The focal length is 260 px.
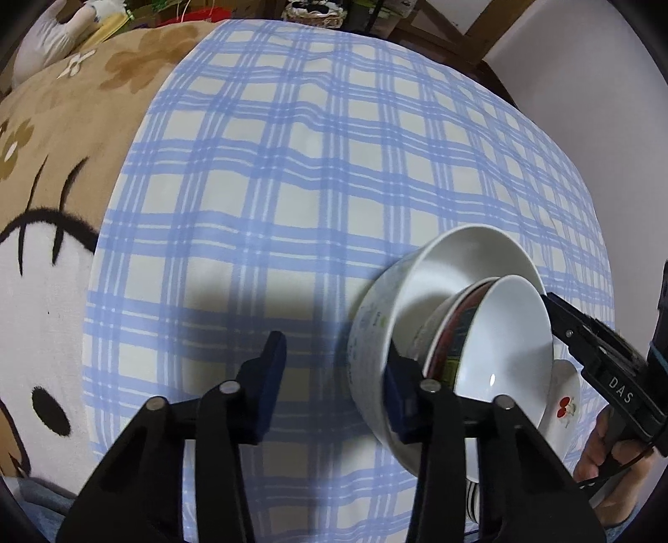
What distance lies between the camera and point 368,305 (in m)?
0.125

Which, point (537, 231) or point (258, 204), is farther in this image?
point (537, 231)

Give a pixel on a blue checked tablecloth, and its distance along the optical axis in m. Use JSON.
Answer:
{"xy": [292, 176], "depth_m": 0.166}

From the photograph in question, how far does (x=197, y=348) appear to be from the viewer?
0.129 metres

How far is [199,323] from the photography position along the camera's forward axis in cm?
13.2

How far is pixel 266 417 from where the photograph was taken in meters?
0.073

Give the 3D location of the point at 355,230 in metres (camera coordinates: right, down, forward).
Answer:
(0.016, -0.027, 0.169)

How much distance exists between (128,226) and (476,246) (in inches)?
8.87

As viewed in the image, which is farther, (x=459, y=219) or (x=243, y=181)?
(x=459, y=219)

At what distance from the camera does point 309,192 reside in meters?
0.167

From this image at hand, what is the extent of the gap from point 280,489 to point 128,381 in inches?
4.72

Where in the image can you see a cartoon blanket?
(63, 176)

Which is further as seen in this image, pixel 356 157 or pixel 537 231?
pixel 537 231

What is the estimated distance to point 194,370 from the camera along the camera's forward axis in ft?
0.415

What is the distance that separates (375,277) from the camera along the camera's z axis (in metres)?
0.165

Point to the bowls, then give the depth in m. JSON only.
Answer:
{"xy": [493, 334], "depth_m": 0.139}

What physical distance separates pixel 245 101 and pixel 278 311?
0.172m

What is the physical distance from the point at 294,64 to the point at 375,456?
1.142ft

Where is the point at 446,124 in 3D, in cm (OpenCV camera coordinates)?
(12.2, -15.6, 22.0)

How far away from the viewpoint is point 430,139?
210 mm
